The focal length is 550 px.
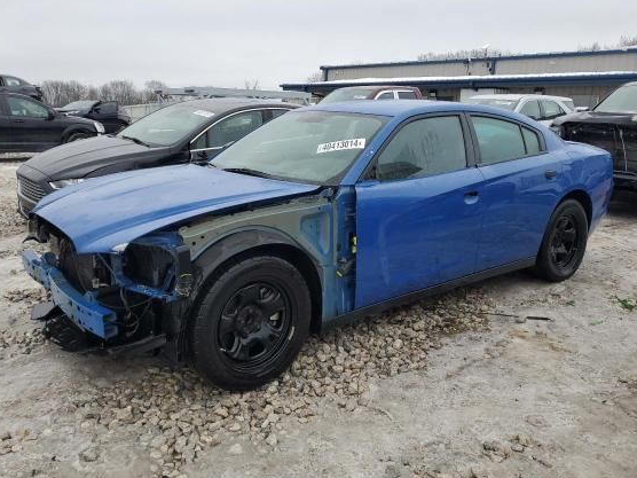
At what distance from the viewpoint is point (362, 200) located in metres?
3.35

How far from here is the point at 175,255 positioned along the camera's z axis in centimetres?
271

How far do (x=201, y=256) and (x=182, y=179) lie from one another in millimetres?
935

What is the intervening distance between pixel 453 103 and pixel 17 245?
15.4 ft

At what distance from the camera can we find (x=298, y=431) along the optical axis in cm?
287

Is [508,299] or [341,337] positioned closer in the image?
[341,337]

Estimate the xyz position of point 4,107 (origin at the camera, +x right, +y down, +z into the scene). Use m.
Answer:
(-6.60, -2.77, 11.58)

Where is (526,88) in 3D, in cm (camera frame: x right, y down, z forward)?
(1009, -728, 2680)

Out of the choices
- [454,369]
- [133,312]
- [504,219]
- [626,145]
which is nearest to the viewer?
[133,312]

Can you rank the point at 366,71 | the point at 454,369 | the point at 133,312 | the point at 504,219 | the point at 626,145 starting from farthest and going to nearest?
the point at 366,71, the point at 626,145, the point at 504,219, the point at 454,369, the point at 133,312

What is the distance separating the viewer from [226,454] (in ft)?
8.79

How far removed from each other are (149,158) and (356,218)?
3500 mm

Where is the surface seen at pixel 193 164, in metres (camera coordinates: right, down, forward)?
(-0.96, -0.57, 4.21)

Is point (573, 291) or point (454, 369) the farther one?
point (573, 291)

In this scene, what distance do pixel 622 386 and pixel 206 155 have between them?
15.5 feet

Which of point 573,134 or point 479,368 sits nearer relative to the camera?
point 479,368

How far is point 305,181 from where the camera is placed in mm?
3461

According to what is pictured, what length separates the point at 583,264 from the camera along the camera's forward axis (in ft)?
18.8

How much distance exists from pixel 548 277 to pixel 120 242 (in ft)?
12.5

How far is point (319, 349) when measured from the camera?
146 inches

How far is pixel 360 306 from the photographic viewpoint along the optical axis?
3.53m

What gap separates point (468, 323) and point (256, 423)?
1984mm

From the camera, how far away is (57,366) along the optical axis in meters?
3.40
